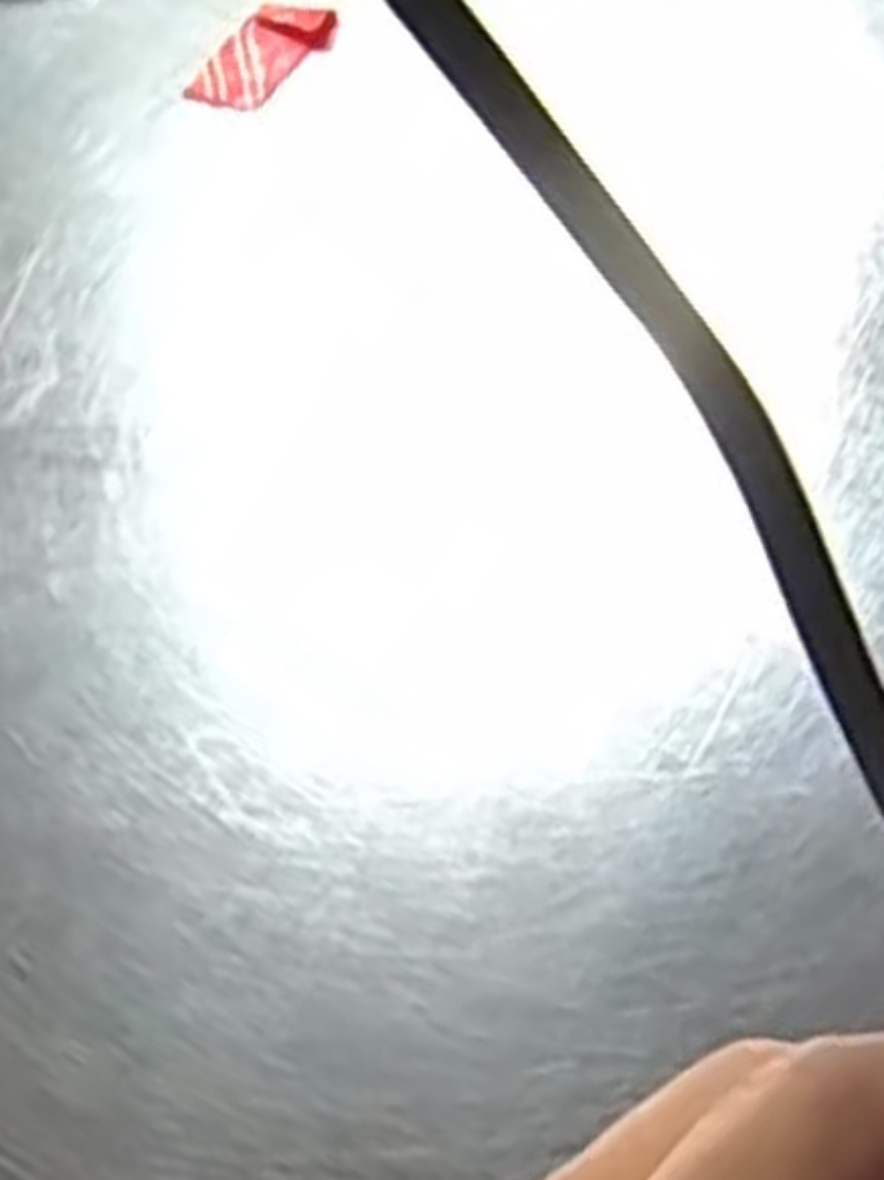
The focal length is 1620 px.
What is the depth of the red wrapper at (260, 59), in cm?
31.1
